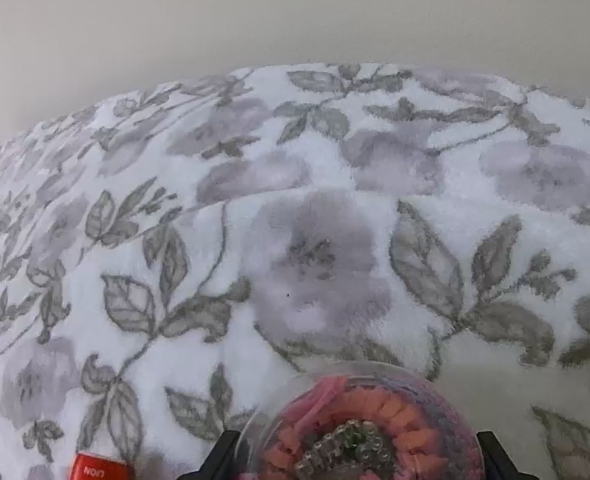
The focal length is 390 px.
<question>Estimate the camera's range to the spot at pixel (392, 215).</question>
<answer>The spot at pixel (392, 215) sits about 155 mm away.</answer>
<question>More than 300 mm between the camera and the spot at pixel (208, 217)? Return a boolean.</question>
<answer>False</answer>
<question>Is the camera closer to the spot at pixel (266, 46) than to the spot at pixel (153, 276)? Return a boolean.</question>
<answer>False</answer>
<question>The spot at pixel (43, 395) to the spot at pixel (208, 217), how far?</question>
<answer>~127 mm</answer>
<question>I need to know: is the spot at pixel (43, 395) over 80 mm from the camera? Return a boolean.</question>
<answer>True</answer>
<question>which is deeper the spot at pixel (371, 61) or the spot at pixel (294, 422)</question>
<answer>The spot at pixel (371, 61) is farther.</answer>
